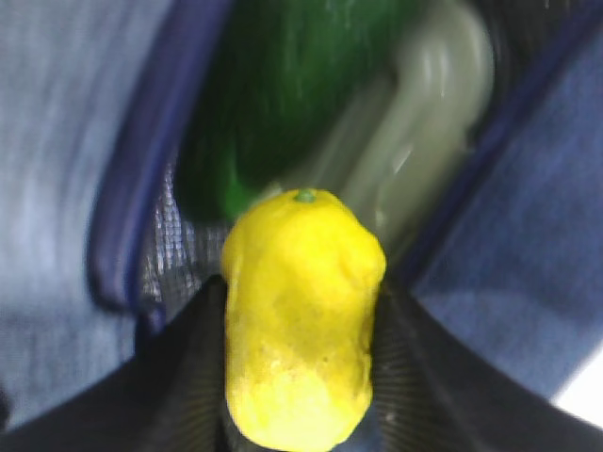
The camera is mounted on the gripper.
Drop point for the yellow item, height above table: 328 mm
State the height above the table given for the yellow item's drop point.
The drop point is 328 mm above the table.
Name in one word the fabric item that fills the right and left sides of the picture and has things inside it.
Bag
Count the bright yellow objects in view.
Just one
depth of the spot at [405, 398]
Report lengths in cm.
roughly 8.5 centimetres
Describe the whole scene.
A rounded yellow object, which looks like a fruit, is between dark gripper fingers at the bottom of the view. Behind it is an open blue fabric item with darker blue edging, holding a dark green object and a pale green one. The picture is rather blurry.
